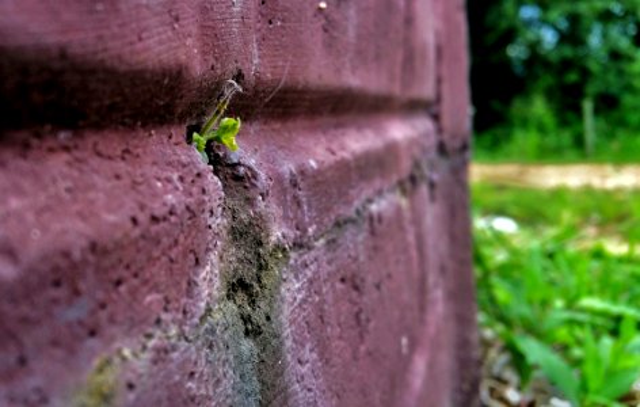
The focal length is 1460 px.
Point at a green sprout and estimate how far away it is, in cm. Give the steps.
Location: (218, 124)
Edges: (204, 159), (236, 83)
Apparent size = sqrt((236 - 204)^2 + (159 - 83)^2) = 82 px
True size ≈ 2.5 cm
Distance = focal length * true size / apparent size = 1460 * 2.5 / 82 = 44.5 cm
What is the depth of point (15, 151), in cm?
34.0
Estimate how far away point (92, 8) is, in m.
0.351
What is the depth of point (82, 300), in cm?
34.5
